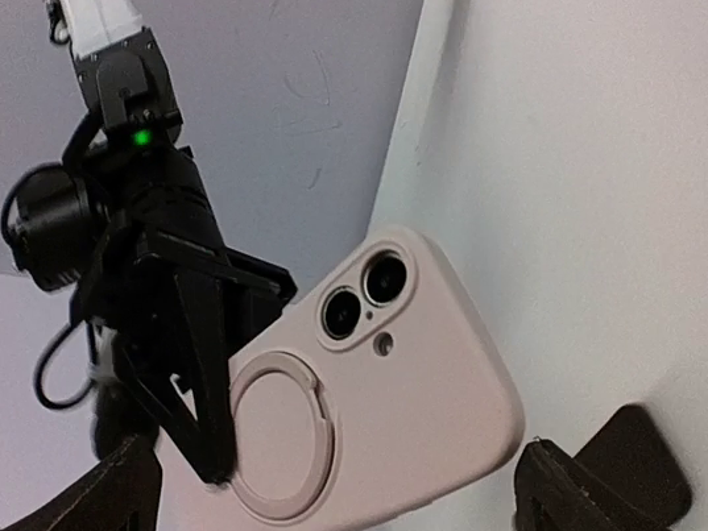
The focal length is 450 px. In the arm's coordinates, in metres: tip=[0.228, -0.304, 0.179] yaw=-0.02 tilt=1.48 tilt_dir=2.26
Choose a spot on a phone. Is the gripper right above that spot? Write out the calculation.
Phone: pixel (375, 401)
Spot straight below the gripper: (454, 468)
Offset right in the image ≈ -0.016 m
Offset up in the image ≈ 0.019 m
Image right, in the arm's axes = (cos(yaw), sin(yaw)) = (cos(-0.02), sin(-0.02)) = (1.000, -0.020)
Image up, in the arm's axes = (-sin(yaw), cos(yaw)) = (0.020, 1.000)
Move = offset right * image right + offset up * image up = -0.016 * (1.000, -0.020) + 0.019 * (0.020, 1.000) = (-0.016, 0.019) m
New position = tip + move = (0.228, -0.304) + (-0.016, 0.019) = (0.212, -0.285) m
Distance to move = sqrt((-0.016)^2 + 0.019^2) = 0.025 m
Lined up (within 0.02 m)? 0.025 >= 0.02, so no
